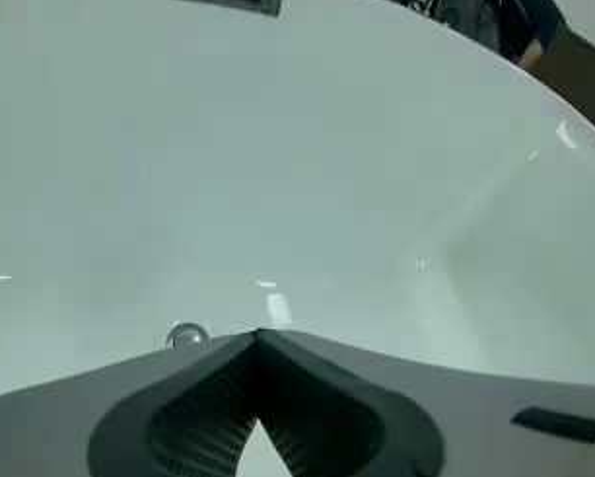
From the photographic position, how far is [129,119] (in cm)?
29.2

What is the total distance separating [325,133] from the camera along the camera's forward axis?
1.291 ft

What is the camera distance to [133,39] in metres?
0.22

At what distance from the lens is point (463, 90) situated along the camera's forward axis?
0.40 metres

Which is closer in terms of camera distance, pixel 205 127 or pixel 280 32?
pixel 280 32

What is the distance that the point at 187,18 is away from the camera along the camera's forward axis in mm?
223

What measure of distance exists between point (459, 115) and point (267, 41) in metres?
0.35

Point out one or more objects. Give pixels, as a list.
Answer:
- stopper (187, 339)

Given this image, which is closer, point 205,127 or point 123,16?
point 123,16

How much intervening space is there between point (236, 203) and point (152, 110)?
0.20m

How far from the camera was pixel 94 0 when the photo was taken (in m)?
0.18

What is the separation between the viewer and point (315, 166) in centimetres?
43.5

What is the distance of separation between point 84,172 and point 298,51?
322mm

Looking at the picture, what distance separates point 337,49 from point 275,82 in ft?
0.28

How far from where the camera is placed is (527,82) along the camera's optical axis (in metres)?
0.42

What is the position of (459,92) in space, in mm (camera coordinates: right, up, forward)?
(260, 216, 397)

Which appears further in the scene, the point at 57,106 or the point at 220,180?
the point at 220,180

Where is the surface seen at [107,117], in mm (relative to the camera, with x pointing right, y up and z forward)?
(-222, 135, 280)
